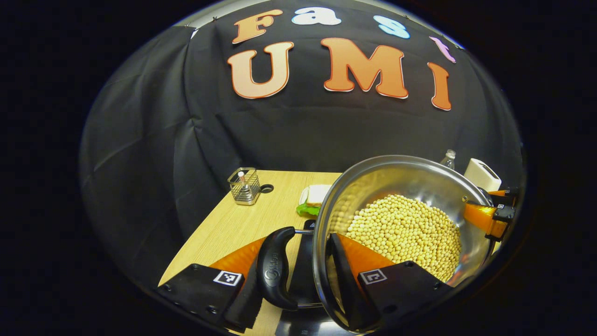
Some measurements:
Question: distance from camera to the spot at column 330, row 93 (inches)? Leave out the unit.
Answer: 19.5

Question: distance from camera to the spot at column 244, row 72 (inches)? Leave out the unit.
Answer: 18.4

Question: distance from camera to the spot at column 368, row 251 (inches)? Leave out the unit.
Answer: 3.6

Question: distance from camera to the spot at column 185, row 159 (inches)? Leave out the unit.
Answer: 19.9

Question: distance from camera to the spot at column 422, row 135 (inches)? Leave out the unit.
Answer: 19.4

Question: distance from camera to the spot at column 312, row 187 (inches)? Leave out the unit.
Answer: 18.2

